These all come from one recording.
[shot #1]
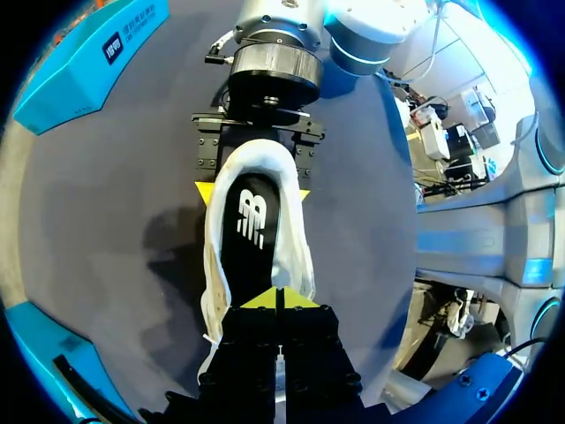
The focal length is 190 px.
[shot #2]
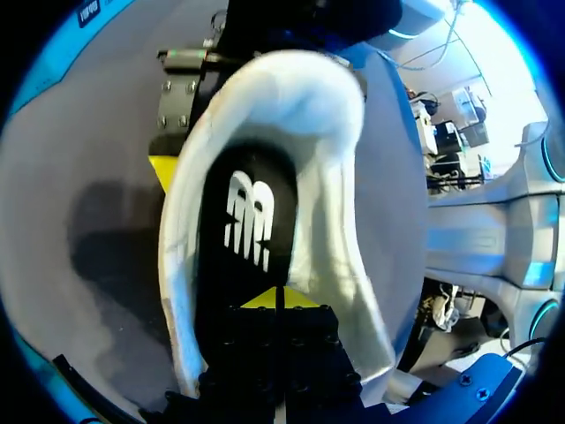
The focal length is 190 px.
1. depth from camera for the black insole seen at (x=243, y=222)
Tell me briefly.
0.109m, roughly.
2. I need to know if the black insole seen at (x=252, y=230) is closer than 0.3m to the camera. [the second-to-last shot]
Yes.
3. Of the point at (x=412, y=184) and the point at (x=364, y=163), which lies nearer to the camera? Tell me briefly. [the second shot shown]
The point at (x=364, y=163).
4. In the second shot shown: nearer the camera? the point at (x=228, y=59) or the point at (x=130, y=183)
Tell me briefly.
The point at (x=228, y=59).
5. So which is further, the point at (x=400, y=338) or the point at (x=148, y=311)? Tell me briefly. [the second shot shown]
The point at (x=400, y=338) is further.
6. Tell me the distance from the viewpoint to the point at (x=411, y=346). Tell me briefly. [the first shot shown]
1.372m.
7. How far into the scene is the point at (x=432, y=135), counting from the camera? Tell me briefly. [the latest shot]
Approximately 1.476m.
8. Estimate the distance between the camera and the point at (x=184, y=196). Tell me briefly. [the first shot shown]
Looks like 0.211m.
